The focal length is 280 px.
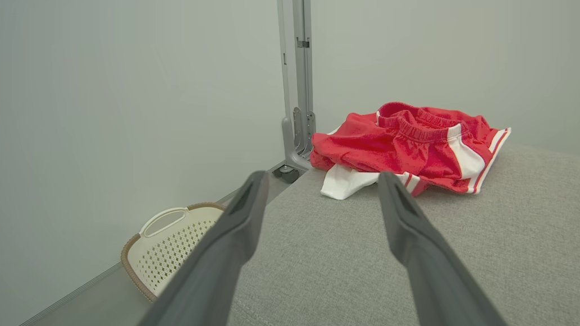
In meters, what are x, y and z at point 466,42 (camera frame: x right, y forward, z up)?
(0.394, 0.574, 0.270)

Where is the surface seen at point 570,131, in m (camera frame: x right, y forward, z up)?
(0.602, 0.519, 0.068)

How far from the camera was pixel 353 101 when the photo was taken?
2.743 feet

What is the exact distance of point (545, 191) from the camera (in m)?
0.303

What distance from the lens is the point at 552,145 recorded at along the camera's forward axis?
0.551 meters

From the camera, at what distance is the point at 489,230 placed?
0.858 ft

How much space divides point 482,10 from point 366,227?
560 millimetres

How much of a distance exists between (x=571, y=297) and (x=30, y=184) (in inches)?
28.16

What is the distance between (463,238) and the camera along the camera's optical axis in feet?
0.849

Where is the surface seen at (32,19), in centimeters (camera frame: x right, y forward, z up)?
(-37.9, 41.5, 21.2)

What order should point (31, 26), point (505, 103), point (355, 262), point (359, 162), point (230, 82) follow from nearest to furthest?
1. point (355, 262)
2. point (359, 162)
3. point (31, 26)
4. point (505, 103)
5. point (230, 82)

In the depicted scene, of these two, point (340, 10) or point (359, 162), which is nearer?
point (359, 162)

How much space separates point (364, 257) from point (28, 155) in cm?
54.0

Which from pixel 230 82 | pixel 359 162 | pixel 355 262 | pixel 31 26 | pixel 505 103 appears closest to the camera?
pixel 355 262

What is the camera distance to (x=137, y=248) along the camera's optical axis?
2.041 feet

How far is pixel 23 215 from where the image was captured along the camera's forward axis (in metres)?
0.473

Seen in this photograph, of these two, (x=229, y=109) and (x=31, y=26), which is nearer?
(x=31, y=26)

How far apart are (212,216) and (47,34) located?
1.502ft

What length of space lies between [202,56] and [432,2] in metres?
0.543

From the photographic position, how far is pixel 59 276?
21.15 inches

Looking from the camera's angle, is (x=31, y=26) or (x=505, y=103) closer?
(x=31, y=26)

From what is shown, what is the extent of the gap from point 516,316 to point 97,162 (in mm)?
655

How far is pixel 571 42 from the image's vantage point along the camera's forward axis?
0.461 meters
